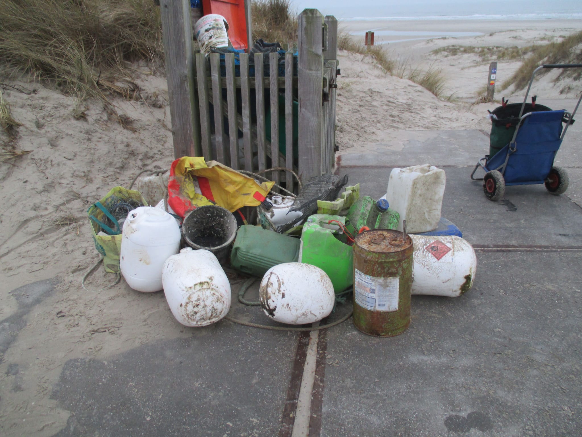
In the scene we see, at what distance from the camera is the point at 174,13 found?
375 centimetres

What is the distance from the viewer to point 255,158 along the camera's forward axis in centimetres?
443

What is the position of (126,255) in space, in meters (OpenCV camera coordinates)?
(-1.18, 0.26, 2.93)

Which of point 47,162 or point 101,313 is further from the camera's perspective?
point 47,162

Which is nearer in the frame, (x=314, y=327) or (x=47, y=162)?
(x=314, y=327)

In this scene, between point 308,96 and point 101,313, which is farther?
point 308,96

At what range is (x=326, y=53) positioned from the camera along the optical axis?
5.45 m

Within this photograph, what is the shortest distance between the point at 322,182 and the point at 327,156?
1.39 metres

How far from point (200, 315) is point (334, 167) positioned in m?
3.85

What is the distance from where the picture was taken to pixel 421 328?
2.62m

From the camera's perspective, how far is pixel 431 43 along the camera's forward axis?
34938 mm

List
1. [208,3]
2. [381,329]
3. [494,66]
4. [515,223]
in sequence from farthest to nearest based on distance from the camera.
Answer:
[494,66]
[208,3]
[515,223]
[381,329]

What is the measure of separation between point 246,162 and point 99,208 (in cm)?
147

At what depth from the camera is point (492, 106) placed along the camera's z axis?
10242mm

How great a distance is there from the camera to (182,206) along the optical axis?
11.5ft

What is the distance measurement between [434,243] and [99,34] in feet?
17.2

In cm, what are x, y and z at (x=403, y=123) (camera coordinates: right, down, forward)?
(237, -201, 859)

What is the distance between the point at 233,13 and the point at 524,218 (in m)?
4.38

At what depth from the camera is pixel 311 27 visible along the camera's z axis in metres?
3.59

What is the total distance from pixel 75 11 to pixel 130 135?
76.9 inches

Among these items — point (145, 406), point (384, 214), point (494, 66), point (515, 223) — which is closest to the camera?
point (145, 406)

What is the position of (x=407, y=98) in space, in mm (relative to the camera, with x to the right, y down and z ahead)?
(2835, -2918, 9938)

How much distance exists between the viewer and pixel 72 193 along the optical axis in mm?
4285
